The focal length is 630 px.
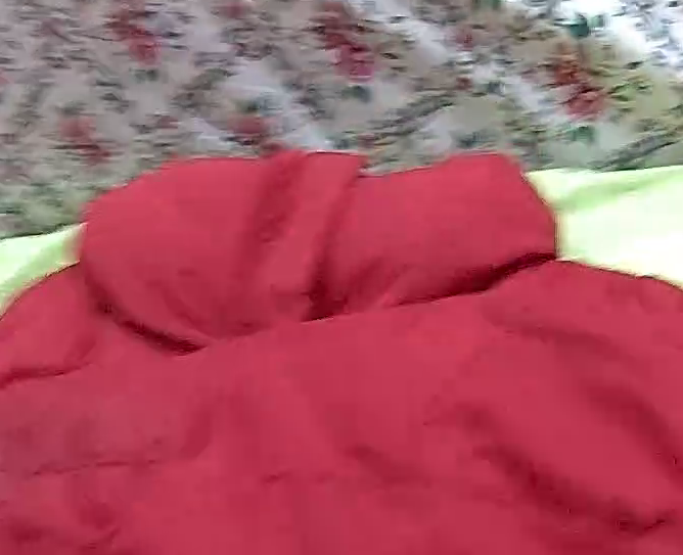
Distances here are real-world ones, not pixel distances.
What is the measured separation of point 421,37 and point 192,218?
0.177m

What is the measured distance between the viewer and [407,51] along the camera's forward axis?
14.92 inches

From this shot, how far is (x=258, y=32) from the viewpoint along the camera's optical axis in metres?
0.393

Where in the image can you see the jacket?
[377,461]

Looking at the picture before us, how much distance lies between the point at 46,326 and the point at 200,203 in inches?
4.49

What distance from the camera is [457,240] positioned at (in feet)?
0.941

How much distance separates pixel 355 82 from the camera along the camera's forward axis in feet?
1.310

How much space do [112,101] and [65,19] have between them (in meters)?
0.075

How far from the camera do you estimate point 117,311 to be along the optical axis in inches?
13.10

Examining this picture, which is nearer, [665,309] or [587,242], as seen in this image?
[665,309]

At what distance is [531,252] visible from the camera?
28.8cm

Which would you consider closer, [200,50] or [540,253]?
[540,253]

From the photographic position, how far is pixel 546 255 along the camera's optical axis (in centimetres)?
29.2

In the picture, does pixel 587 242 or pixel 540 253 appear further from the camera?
pixel 587 242

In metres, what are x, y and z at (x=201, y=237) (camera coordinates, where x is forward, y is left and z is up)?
(0.329, 0.073, 0.023)

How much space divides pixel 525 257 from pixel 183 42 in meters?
0.269

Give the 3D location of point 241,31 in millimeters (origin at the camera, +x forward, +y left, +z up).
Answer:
(397, 64, 168)

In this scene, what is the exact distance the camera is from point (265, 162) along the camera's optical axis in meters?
0.346
